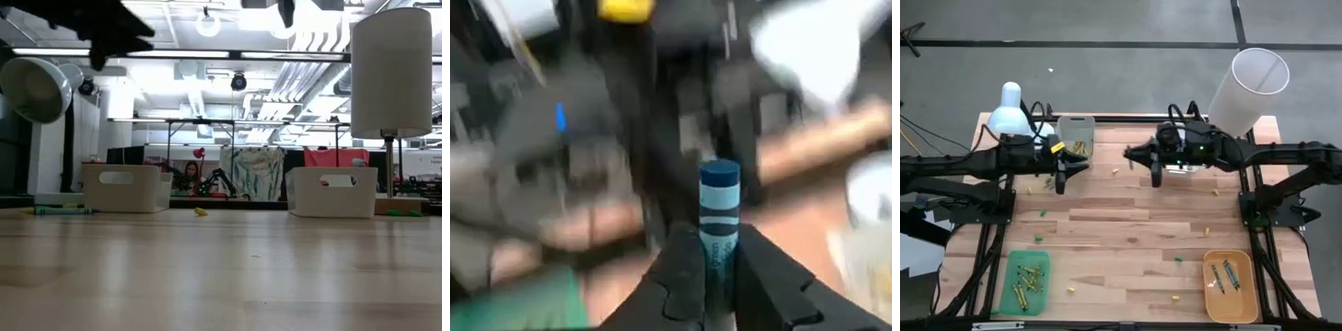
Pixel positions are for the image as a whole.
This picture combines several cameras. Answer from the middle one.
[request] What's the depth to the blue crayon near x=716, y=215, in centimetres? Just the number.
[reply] 9.2
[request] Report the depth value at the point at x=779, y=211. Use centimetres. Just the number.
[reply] 62.5
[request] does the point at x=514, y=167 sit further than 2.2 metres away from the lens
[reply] no
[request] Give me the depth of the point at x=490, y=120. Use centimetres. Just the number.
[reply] 276.3
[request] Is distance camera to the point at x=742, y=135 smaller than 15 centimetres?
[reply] no
